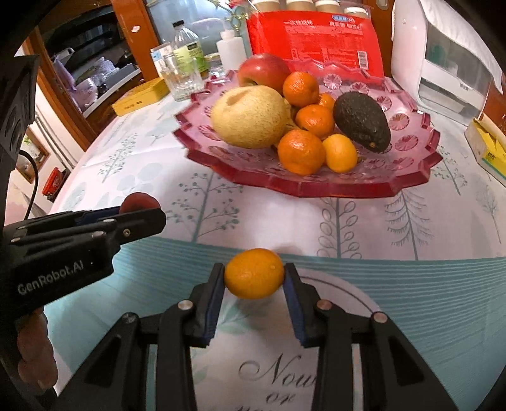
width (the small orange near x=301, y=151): 4 cm.
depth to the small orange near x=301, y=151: 14 cm.
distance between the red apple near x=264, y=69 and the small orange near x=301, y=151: 13 cm.
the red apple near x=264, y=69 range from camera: 18 cm.
